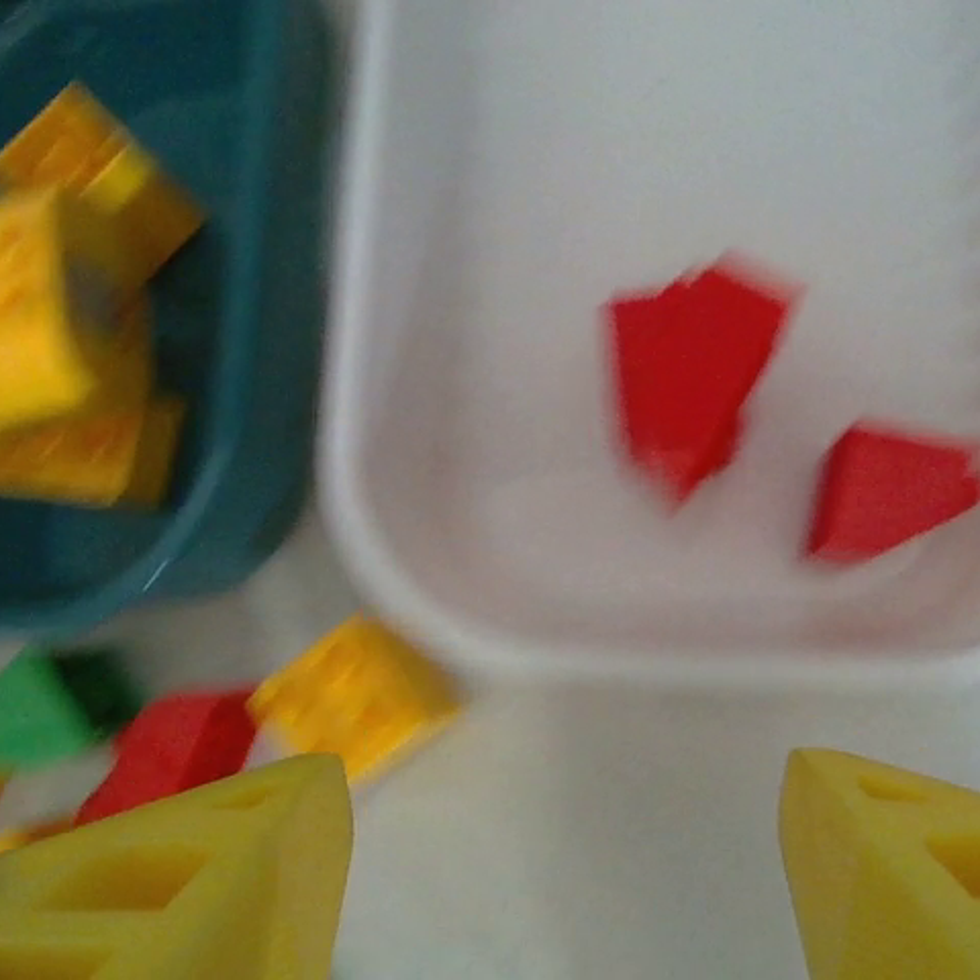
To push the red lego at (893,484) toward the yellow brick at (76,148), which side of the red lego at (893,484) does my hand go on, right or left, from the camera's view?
Right.
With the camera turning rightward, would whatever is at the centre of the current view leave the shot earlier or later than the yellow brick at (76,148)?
Later.
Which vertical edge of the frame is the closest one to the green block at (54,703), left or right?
Left.
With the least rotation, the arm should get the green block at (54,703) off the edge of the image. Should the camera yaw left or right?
Right.
